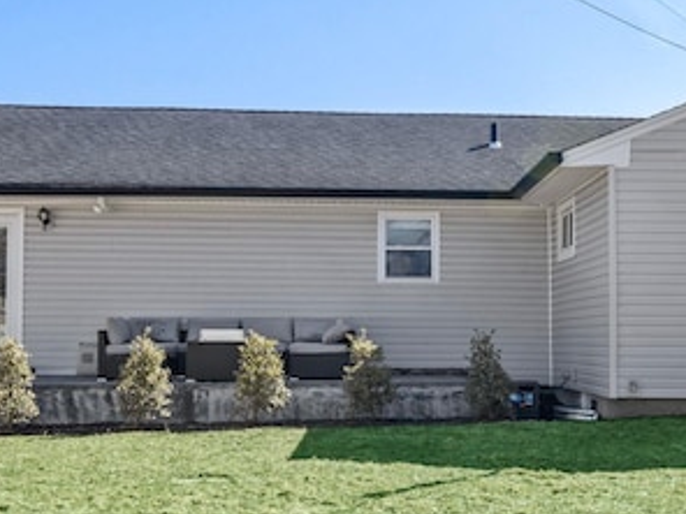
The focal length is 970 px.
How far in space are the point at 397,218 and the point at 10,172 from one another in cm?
505

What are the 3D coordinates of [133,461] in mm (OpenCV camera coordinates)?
(-1633, 1615, 7760)

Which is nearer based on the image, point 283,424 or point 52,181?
point 283,424

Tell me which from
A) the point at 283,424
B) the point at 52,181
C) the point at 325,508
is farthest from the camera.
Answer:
the point at 52,181

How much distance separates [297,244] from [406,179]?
169 centimetres

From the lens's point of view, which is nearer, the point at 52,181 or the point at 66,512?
the point at 66,512

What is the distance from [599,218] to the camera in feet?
34.5

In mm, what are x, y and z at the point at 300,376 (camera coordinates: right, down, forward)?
(-482, 1387, 11309)

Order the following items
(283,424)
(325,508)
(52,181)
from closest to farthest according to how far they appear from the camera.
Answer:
(325,508) < (283,424) < (52,181)

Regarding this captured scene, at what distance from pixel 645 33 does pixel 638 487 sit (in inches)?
338

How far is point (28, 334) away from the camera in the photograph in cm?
1293

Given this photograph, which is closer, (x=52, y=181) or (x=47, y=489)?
(x=47, y=489)

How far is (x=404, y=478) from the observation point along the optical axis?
6765 mm

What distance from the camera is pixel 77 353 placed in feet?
42.2

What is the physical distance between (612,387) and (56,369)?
717 centimetres

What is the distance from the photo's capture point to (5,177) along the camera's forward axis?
42.3ft

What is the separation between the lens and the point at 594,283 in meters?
10.6

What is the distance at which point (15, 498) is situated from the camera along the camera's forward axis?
6.46 meters

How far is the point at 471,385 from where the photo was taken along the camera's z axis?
34.4 feet

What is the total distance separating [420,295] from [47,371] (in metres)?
4.94

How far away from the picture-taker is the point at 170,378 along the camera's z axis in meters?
10.9

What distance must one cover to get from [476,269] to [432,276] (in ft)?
1.96

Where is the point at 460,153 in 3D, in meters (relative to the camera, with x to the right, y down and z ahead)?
(1.72, -1.50, 14.09)
